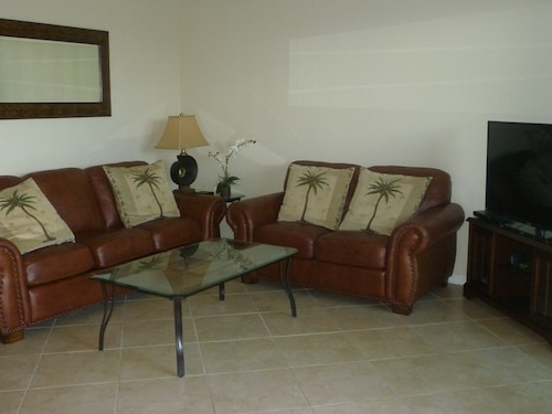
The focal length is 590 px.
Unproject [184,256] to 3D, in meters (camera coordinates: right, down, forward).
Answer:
(-0.56, 0.30, 3.60)

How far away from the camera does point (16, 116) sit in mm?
4260

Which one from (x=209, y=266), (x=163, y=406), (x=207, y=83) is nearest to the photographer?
(x=163, y=406)

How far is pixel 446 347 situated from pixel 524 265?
0.71m

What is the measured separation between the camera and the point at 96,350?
10.8ft

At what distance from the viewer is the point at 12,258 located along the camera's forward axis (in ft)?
10.8

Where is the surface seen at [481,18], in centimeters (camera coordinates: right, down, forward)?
(143, -131, 412)

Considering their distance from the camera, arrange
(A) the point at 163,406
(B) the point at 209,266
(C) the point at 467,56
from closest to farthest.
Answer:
1. (A) the point at 163,406
2. (B) the point at 209,266
3. (C) the point at 467,56

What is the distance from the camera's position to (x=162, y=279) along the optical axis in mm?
3134

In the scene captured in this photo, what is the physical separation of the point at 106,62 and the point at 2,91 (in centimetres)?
97

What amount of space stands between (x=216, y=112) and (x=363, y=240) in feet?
7.28

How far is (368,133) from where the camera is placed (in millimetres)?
4730

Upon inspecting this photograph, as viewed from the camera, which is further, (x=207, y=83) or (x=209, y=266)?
(x=207, y=83)

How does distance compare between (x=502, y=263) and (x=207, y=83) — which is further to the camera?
(x=207, y=83)

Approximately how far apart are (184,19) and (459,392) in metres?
4.16

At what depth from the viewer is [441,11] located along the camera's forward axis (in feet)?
14.0

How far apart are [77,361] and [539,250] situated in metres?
2.63

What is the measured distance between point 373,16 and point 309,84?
2.47 ft

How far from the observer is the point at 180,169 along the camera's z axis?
16.9 feet

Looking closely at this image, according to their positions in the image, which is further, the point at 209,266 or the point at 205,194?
the point at 205,194

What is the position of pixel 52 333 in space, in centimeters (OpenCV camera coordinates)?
(-134, 76, 352)

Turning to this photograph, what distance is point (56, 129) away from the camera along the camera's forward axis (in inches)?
180

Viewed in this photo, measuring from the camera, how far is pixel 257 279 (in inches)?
176
